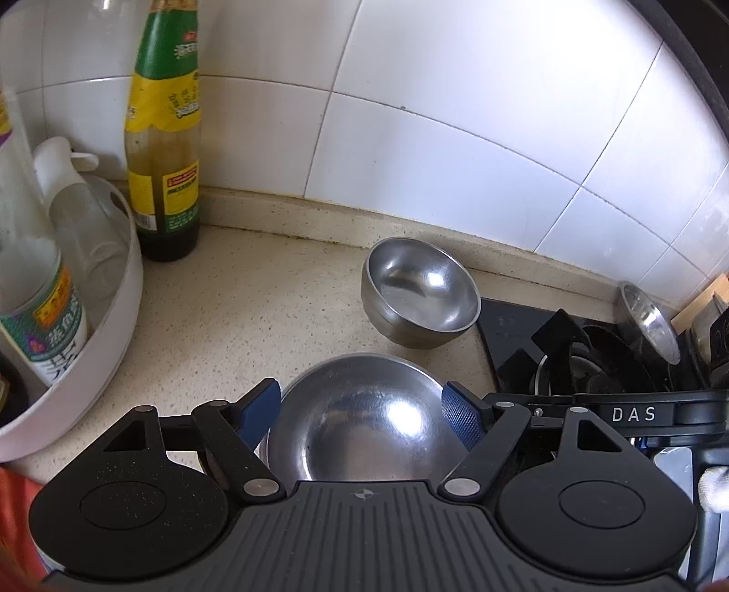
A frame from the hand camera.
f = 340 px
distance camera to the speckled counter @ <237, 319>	287 mm
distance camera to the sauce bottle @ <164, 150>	212 mm
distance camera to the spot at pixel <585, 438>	75 mm
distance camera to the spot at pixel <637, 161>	324 mm
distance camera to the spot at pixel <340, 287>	350 mm
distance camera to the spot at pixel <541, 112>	287 mm
